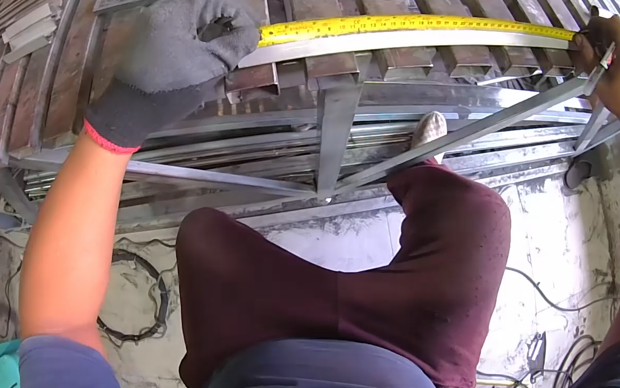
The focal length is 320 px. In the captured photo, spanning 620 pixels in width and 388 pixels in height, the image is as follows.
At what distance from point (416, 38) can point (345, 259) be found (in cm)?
88.4

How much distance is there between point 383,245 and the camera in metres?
1.097

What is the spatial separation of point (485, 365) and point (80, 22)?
1.504 m

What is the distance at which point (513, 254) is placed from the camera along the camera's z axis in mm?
1099

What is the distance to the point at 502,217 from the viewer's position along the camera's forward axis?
42.3 centimetres

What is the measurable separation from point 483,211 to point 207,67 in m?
0.405

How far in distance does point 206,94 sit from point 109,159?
10.1 centimetres

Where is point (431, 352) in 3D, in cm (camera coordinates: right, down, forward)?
(18.3, 23.7, 41.6)

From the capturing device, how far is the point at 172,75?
216 mm

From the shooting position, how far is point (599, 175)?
1115 mm

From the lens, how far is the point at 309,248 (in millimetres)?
1107

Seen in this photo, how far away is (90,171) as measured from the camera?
0.732 feet

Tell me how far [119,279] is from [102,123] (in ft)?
3.618

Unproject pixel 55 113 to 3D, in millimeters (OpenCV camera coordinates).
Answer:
(-287, -90, 271)

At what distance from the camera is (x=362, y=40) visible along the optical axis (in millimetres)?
274

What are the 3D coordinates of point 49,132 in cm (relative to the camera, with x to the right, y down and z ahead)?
(-28.9, -6.7, 26.7)

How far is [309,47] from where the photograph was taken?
0.272 meters

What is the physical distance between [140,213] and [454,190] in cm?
93.8
